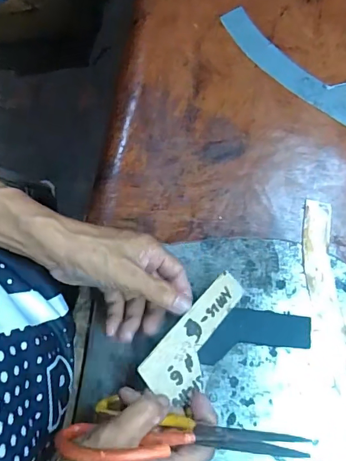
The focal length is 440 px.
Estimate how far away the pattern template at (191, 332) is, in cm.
39.0
